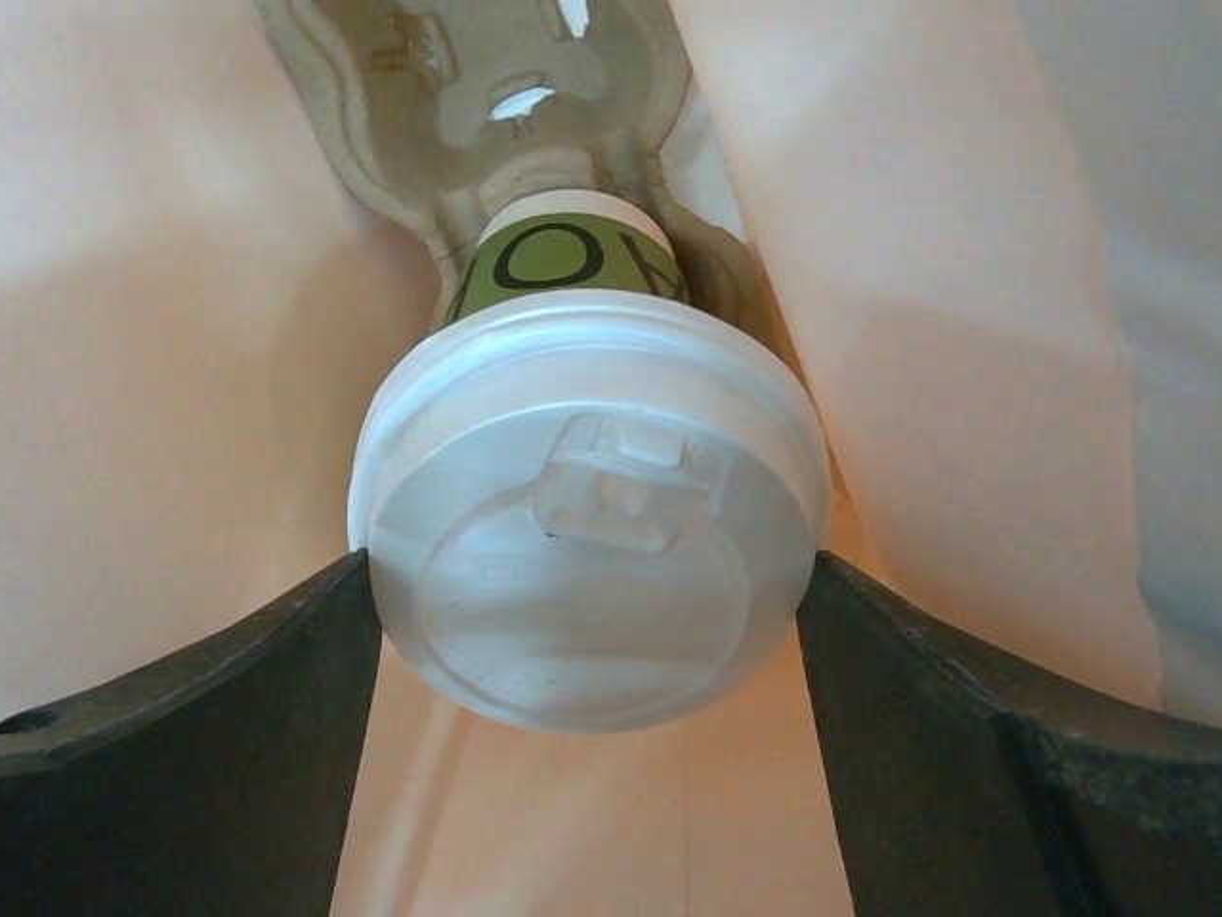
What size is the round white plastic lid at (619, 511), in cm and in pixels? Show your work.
True size: about 7.9 cm
Edges: (350, 511), (827, 511)
Apparent size = 827 - 350 = 477 px
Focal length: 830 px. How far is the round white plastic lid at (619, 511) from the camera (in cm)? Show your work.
Distance from the camera = focal length * true size / apparent size = 830 * 7.9 / 477 = 13.7 cm
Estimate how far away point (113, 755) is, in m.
0.066
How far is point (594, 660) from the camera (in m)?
0.147
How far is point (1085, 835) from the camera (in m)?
0.061
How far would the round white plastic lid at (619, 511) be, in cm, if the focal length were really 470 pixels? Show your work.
Distance from the camera = focal length * true size / apparent size = 470 * 7.9 / 477 = 7.8 cm
